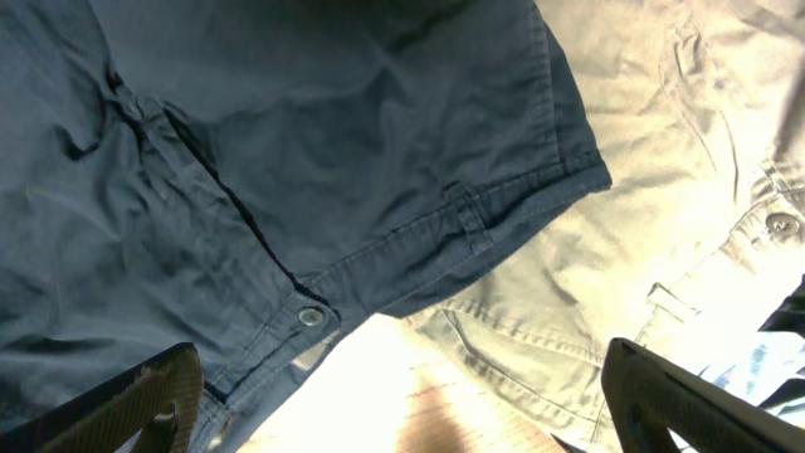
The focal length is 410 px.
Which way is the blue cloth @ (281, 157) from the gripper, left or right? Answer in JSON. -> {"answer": "left"}
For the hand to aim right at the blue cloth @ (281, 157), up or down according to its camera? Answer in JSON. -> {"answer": "up"}
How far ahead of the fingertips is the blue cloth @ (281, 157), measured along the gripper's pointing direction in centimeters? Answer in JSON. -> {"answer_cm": 14.4}
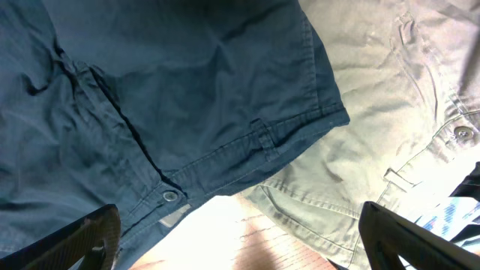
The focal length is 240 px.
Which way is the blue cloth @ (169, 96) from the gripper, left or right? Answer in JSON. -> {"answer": "left"}
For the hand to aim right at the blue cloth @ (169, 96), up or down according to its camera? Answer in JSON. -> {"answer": "up"}
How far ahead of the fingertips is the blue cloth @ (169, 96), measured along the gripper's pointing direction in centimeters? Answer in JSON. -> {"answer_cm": 14.3}
